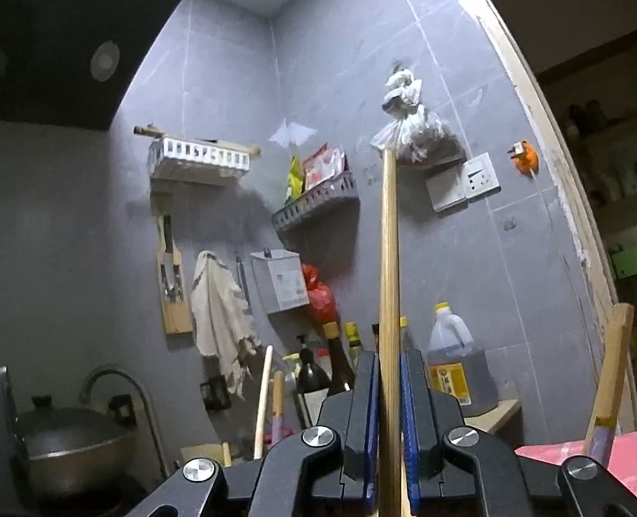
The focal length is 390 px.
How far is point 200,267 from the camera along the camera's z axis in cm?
90.7

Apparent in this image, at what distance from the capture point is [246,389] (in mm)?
888

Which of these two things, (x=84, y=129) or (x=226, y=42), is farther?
(x=226, y=42)

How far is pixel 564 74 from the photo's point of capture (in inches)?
64.23

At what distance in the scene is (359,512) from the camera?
0.066 metres

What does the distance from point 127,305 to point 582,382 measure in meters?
0.974

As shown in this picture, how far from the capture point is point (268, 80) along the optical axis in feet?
4.294

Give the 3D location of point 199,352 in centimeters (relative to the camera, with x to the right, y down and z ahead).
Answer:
(-28.2, 21.7, 85.5)

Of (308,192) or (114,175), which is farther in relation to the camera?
(308,192)

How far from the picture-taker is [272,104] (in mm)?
1287

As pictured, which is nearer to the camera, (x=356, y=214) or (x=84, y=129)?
(x=84, y=129)

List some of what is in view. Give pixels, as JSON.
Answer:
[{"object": "range hood", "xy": [12, 32]}, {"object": "lidded wok", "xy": [68, 445]}]

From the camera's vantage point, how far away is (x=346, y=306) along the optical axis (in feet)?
3.515

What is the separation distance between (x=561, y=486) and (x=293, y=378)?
95.7 centimetres

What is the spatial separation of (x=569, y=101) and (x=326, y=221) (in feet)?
5.273

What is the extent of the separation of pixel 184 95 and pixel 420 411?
46.23 inches

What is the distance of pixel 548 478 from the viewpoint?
2.31 inches

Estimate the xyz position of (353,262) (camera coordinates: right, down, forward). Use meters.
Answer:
(0.095, 0.010, 1.058)
